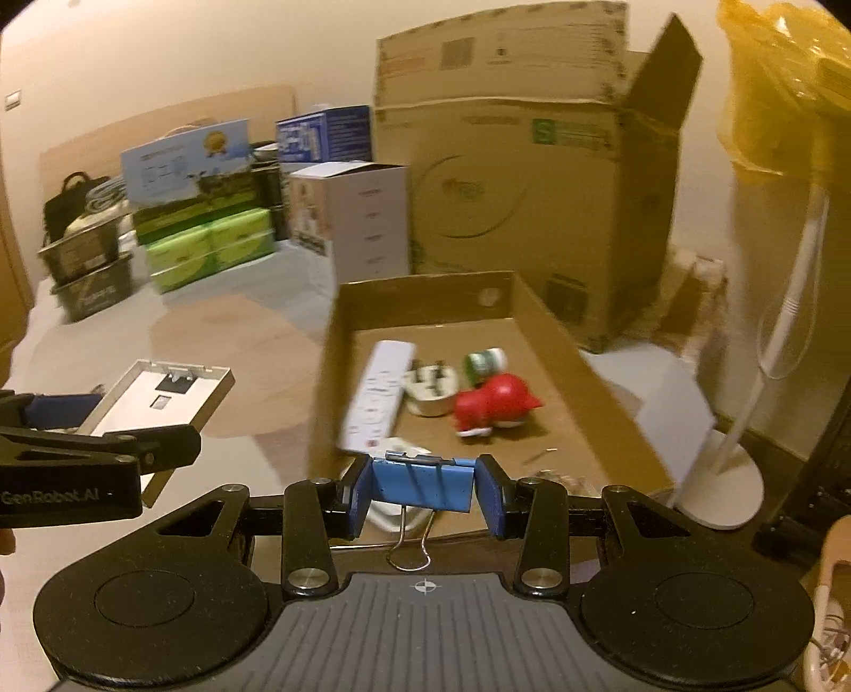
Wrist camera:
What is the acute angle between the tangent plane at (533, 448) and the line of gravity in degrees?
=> 88 degrees
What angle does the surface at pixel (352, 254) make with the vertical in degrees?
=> 1 degree
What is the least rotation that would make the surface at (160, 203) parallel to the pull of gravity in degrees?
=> 0 degrees
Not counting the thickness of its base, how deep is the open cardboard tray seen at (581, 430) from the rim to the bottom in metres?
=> 0.060 m
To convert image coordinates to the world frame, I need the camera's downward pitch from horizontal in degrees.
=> 33 degrees
